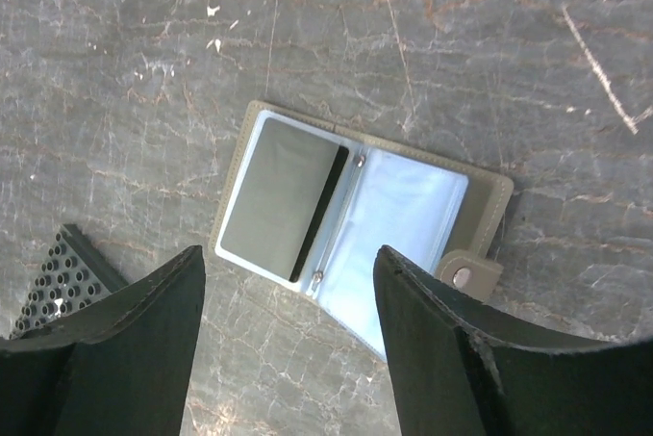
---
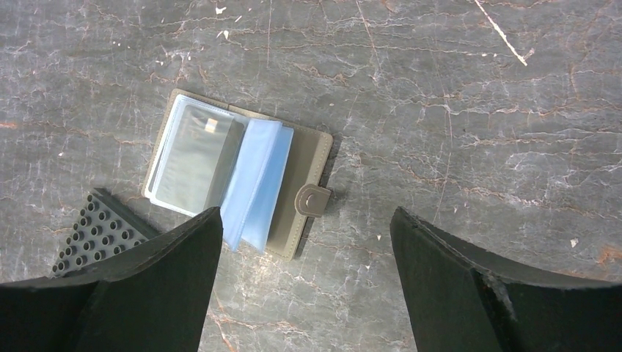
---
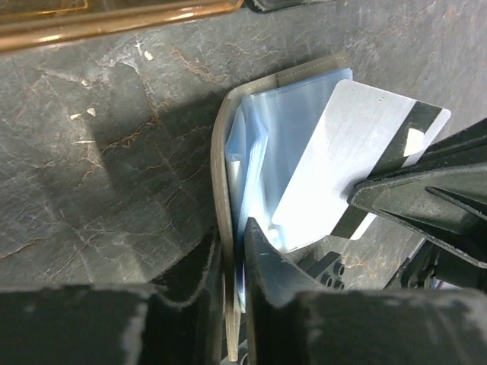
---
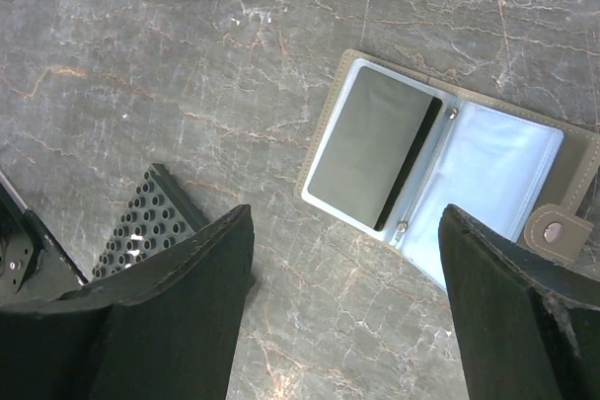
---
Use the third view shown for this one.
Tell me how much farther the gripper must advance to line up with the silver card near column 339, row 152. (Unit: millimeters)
Approximately 30 mm
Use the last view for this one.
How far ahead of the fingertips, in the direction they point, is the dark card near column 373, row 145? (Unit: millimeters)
Approximately 87 mm
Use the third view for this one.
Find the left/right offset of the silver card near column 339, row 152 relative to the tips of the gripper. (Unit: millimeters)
Right 50 mm
